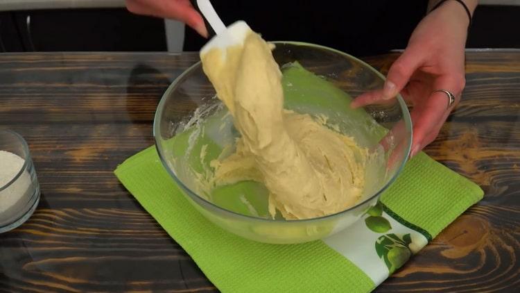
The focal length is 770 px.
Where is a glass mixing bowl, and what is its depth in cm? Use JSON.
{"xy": [305, 91], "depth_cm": 84.0}
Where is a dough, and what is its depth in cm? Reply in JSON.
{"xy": [281, 137], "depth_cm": 70.2}
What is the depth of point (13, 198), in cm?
72.5
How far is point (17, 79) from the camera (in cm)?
88.2
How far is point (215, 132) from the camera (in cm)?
81.3
